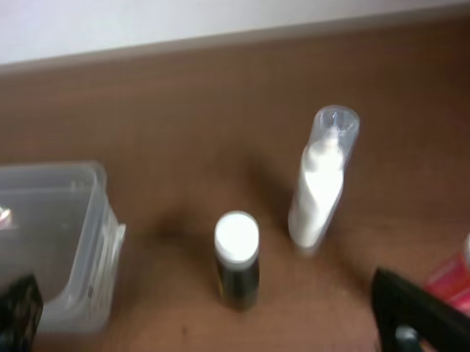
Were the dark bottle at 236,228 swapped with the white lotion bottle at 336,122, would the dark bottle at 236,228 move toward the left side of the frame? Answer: No.
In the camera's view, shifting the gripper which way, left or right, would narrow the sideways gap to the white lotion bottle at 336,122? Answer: Right.
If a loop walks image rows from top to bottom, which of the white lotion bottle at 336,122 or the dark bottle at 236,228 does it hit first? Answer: The white lotion bottle.
